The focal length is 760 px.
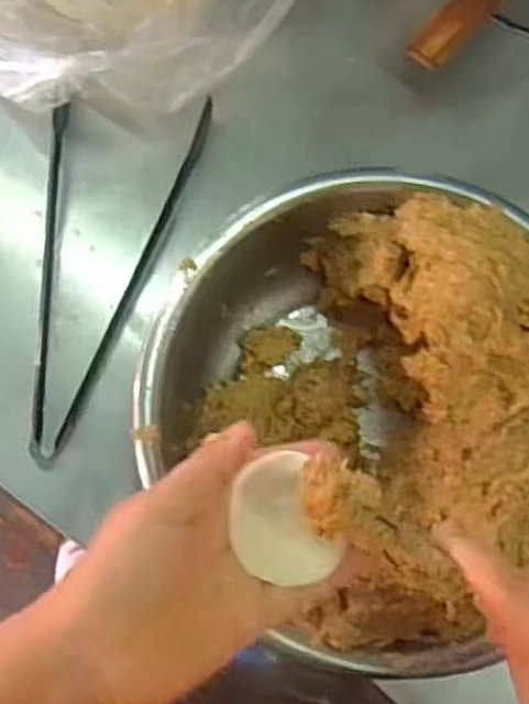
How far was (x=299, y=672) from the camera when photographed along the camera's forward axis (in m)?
0.41

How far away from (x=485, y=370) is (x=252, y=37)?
11.53 inches

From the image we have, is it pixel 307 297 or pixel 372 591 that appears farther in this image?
pixel 307 297

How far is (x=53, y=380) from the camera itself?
0.53 metres

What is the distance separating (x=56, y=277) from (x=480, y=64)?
0.37 meters

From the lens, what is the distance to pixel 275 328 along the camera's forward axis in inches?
20.82

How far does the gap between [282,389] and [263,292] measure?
72 mm

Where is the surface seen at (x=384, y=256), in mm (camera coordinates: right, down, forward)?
(70, -57, 460)

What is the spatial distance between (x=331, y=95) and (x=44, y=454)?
1.133 ft

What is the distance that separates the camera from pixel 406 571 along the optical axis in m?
0.44

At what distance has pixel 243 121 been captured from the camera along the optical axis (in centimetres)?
58.2

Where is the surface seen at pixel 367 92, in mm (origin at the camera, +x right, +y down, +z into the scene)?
(79, -202, 594)

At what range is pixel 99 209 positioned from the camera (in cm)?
56.2

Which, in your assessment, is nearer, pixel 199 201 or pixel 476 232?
pixel 476 232

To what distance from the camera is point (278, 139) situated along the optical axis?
23.25 inches

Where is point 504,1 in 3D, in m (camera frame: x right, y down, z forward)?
(0.178, -0.262, 0.576)

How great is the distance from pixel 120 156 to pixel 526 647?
42.9 centimetres

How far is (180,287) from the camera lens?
17.32 inches

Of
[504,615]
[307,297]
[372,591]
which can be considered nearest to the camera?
[504,615]

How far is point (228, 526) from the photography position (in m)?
0.35

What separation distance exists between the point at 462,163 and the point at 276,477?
362mm

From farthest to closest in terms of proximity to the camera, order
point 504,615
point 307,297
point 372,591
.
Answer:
point 307,297, point 372,591, point 504,615

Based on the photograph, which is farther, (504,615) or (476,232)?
(476,232)
